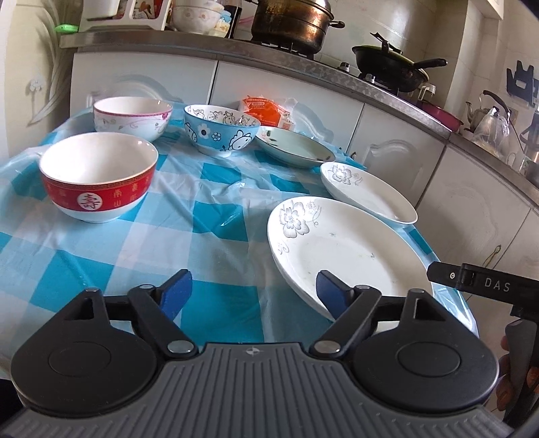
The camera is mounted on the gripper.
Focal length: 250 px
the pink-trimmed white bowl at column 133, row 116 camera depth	271 mm.
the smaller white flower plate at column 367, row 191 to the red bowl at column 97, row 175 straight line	423 mm.
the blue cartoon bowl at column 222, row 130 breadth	102 mm.
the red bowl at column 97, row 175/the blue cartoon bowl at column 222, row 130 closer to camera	The red bowl.
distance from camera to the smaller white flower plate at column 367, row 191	428 mm.
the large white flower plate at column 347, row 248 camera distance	255 mm.
